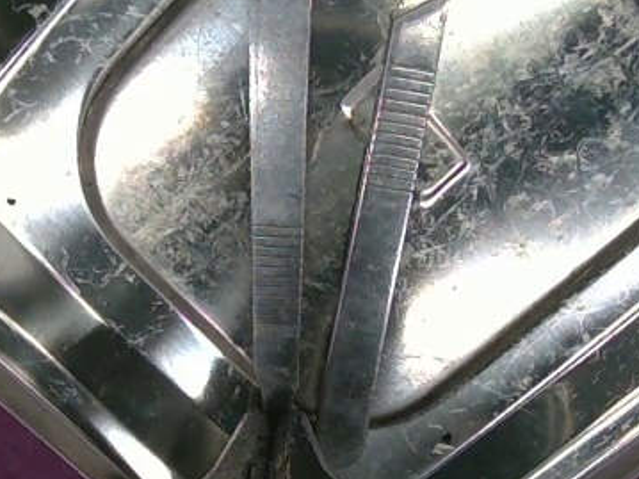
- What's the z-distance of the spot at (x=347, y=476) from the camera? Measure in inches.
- approx. 5.7 in
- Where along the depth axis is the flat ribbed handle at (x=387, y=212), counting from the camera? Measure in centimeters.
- approx. 13.4 cm
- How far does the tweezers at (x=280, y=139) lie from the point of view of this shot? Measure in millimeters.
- approx. 131 mm
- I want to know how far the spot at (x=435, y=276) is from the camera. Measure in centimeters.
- approx. 13.8 cm
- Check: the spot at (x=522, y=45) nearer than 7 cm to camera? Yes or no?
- no
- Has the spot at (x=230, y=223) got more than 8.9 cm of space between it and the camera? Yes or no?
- yes
